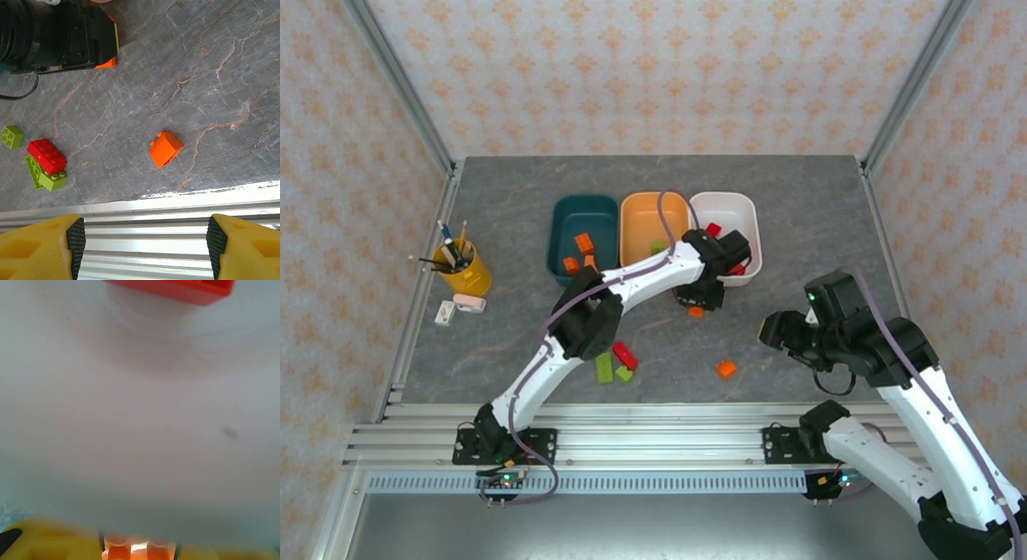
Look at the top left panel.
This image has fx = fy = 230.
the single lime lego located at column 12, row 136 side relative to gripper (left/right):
left
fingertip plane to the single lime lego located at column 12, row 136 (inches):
12.0
